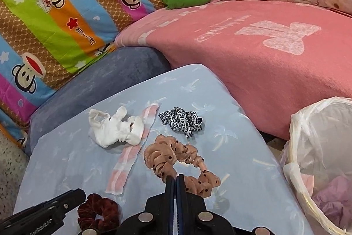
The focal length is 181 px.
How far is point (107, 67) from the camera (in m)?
0.778
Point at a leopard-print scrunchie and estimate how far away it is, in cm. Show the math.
Pixel: (183, 119)
Edge pixels: (174, 131), (186, 111)
Span in the image = √((186 - 174)² + (131 - 111)²) = 23 px
True span ≈ 4.1 cm
Depth = focal length × true span / span in the image = 181 × 4.1 / 23 = 32.3 cm
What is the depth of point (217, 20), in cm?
57.5
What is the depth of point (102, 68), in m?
0.802
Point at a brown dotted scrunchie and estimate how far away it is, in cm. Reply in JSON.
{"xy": [165, 155], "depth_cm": 14.7}
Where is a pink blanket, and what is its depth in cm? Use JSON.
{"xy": [290, 68], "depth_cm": 29.8}
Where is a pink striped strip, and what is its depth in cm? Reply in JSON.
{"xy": [126, 167], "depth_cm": 30.3}
